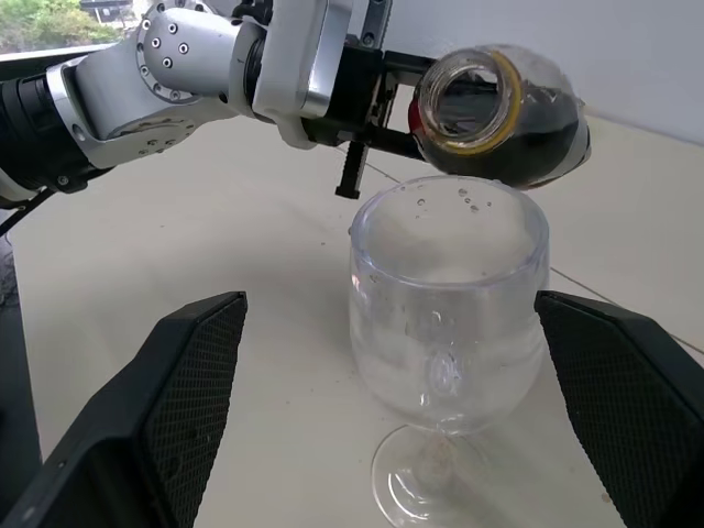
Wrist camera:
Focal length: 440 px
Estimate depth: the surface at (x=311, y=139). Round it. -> 9 inches from the camera.
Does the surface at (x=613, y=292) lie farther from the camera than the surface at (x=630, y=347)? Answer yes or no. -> Yes
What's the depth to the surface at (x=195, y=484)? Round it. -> Its depth is about 3 inches.
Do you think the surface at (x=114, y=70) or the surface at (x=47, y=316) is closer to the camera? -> the surface at (x=114, y=70)
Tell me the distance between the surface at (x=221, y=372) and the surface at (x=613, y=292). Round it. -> Close to 14 inches.
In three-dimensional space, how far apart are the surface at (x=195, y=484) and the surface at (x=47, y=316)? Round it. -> approx 14 inches
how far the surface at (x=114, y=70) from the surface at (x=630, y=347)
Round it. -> The distance is about 10 inches.
